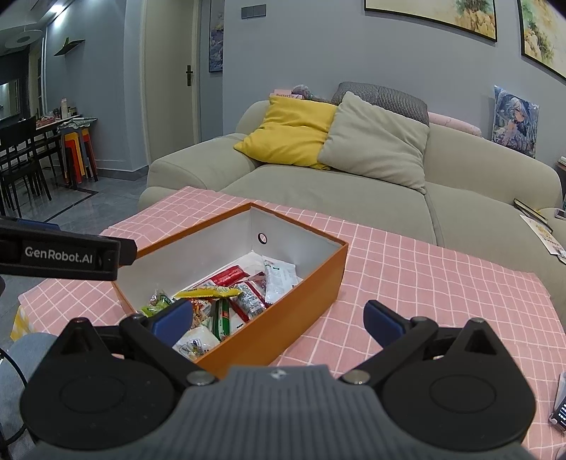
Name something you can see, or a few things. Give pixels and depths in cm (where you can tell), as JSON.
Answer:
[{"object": "door", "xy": [173, 70], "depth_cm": 217.8}, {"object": "dining table", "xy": [45, 129]}]

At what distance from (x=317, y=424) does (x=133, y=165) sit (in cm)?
255.3

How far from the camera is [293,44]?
122.8cm

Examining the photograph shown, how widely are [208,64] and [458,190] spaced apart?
2724 mm

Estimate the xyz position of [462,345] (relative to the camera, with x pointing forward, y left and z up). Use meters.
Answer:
(0.063, -0.057, -0.033)

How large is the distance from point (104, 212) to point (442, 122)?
7.213 ft

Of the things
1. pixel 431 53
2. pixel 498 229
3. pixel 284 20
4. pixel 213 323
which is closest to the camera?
pixel 213 323

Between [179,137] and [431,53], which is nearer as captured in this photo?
[431,53]

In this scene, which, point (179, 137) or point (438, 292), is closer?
point (438, 292)

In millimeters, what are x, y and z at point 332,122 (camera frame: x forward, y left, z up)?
(1048, -229, 501)

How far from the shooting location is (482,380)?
0.145ft

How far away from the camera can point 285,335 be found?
0.329 m

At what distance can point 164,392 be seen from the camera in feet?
0.157

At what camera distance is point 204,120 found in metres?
2.768

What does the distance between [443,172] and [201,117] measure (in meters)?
2.635

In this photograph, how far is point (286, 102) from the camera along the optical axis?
3.866ft

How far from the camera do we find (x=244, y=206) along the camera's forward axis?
48.6 centimetres

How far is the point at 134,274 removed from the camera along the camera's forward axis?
1.156ft
